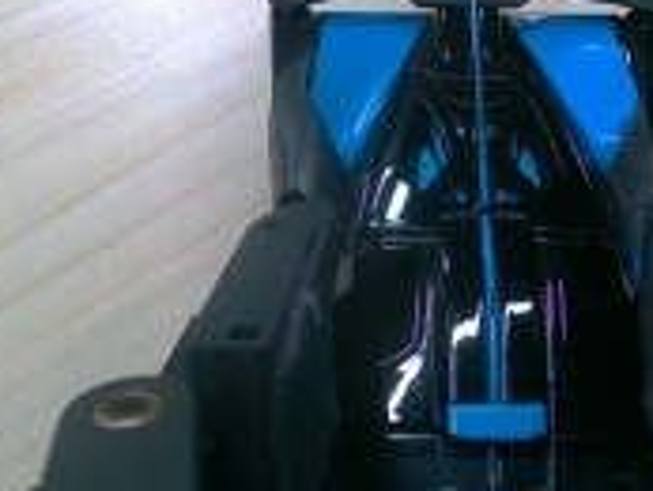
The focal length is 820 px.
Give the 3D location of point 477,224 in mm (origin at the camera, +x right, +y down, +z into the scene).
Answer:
(18, -2, 93)

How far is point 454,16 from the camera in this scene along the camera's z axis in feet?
0.41

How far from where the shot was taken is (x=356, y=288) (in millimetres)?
94

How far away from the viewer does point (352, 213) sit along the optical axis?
0.334ft

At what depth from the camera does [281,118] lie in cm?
12.0

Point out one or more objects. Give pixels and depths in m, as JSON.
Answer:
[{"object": "car", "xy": [481, 262], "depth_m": 0.090}]

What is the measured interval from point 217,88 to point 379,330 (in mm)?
96

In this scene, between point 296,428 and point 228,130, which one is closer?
point 296,428

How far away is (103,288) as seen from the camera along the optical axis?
0.484 feet

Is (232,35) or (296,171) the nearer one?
(296,171)

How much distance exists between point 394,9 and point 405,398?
0.07 m

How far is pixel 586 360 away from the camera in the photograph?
0.09 meters

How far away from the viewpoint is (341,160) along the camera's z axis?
0.11 m

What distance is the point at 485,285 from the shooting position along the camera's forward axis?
8.9 cm

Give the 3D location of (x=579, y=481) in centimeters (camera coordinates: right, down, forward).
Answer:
(2.6, 2.4, 8.2)

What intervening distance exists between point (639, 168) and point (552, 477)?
4.6 centimetres

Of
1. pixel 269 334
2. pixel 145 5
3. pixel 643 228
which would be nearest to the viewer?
pixel 269 334

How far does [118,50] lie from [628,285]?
12.6cm
